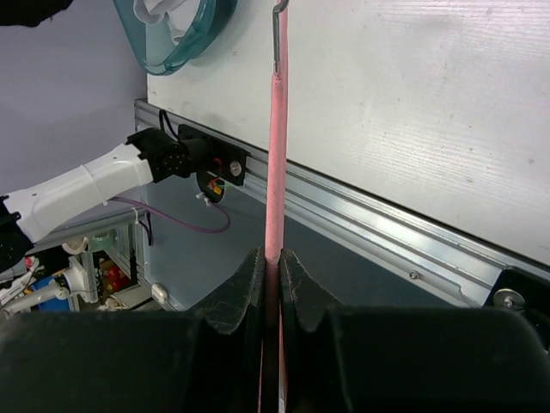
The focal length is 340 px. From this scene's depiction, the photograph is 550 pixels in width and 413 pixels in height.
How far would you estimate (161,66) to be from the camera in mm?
564

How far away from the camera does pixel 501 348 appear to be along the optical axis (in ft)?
0.10

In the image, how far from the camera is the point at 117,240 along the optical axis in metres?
1.13

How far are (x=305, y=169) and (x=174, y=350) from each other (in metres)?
0.49

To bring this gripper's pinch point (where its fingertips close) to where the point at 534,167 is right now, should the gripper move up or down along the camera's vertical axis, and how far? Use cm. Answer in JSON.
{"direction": "up", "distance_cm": 5.5}

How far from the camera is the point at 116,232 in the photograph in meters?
1.12

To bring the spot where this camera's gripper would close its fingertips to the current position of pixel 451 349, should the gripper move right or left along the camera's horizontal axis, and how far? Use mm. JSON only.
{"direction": "right", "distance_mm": 19}

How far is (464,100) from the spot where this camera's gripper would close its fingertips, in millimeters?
312

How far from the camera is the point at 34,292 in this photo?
4.335ft

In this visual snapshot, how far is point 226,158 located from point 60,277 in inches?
47.03

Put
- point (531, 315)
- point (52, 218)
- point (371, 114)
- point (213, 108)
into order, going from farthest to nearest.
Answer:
point (213, 108) → point (52, 218) → point (371, 114) → point (531, 315)

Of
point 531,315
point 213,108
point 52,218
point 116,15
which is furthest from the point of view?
point 116,15

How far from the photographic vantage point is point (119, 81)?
76.4 cm

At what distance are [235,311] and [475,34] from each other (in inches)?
14.87

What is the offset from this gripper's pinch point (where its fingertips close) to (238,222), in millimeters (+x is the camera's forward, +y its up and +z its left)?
(513, -14, 65)

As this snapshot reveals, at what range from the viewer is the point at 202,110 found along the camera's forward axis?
649mm

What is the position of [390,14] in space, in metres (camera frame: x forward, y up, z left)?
(0.377, 0.215, -0.132)

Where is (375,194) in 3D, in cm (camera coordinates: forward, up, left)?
(44.5, 1.5, -13.4)

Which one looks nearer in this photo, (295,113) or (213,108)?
(295,113)

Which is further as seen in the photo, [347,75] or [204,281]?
[204,281]

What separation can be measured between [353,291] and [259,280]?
1.455ft

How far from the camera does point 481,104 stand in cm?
34.0

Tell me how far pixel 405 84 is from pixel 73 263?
1.48m

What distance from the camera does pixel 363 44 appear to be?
1.335 ft

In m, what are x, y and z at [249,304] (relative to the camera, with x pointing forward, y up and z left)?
(0.083, -0.024, 0.006)

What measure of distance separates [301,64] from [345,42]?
2.90 inches

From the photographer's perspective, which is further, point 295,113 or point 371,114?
point 295,113
